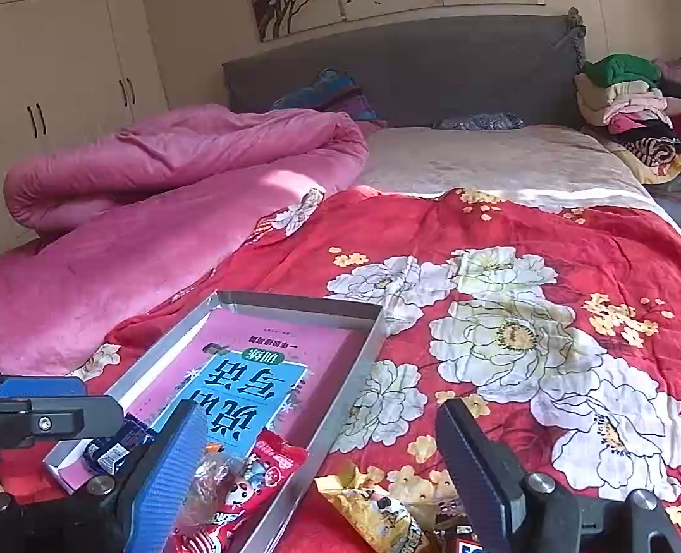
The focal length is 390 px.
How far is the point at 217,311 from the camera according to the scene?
18.47 inches

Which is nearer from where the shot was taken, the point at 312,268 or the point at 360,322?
the point at 360,322

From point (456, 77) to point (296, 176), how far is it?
1430 millimetres

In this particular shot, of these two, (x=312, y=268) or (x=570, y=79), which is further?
(x=570, y=79)

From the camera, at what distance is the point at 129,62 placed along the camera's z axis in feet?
7.522

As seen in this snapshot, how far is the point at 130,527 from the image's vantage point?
0.061m

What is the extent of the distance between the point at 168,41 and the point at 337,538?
3261 millimetres

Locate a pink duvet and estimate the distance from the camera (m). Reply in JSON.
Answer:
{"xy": [177, 189], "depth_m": 0.801}

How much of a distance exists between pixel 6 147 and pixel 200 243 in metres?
2.079

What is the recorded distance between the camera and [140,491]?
0.231 feet

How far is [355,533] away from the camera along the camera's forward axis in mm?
210

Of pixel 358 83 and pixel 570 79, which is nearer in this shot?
pixel 570 79

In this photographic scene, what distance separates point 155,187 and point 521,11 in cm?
207.7

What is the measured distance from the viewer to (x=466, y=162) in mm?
1055

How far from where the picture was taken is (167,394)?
35.9 centimetres

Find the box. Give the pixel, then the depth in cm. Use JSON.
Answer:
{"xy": [348, 398], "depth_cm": 30.9}

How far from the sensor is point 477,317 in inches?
15.27

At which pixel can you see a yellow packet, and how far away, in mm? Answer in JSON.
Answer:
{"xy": [386, 524], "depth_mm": 197}

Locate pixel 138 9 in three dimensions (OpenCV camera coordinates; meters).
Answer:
(-1.556, -2.162, 2.231)

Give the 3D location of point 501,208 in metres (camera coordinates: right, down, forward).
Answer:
(0.277, -0.120, 0.621)
